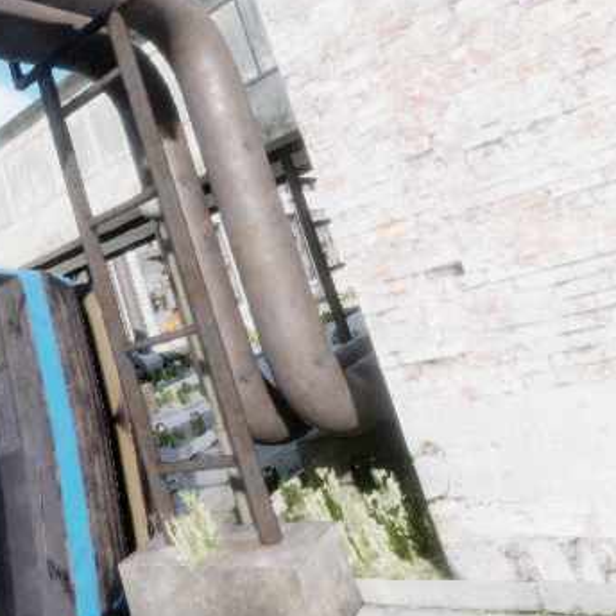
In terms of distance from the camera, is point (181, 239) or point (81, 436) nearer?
point (181, 239)

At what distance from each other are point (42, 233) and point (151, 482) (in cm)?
908

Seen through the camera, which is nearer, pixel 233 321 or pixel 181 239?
pixel 181 239

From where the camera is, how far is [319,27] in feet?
12.7

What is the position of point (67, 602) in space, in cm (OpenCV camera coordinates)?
(-183, 215, 460)

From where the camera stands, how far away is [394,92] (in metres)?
3.74

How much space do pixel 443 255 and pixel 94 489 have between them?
3.49 m

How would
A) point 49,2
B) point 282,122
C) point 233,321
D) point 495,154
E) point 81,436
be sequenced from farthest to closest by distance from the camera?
point 282,122
point 233,321
point 81,436
point 49,2
point 495,154

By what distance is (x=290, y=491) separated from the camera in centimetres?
666

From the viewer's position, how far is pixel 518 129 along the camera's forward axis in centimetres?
345

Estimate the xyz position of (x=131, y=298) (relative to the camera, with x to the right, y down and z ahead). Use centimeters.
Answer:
(-802, -57, 2558)

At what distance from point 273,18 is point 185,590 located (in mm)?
4272

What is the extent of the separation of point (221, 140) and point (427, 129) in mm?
1987

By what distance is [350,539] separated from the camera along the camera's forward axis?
516cm

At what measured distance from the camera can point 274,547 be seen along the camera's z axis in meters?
4.32

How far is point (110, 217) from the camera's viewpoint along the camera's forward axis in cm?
456

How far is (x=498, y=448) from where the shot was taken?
3.98 m

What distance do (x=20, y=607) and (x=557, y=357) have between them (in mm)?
4257

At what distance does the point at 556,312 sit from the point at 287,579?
2.37m

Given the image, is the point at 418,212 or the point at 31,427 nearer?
the point at 418,212

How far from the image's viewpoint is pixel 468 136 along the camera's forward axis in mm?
3590

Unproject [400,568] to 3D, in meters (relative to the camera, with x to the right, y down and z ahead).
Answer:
(0.66, 1.90, 4.83)

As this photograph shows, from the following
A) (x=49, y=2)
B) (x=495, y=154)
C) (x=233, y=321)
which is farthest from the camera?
(x=233, y=321)
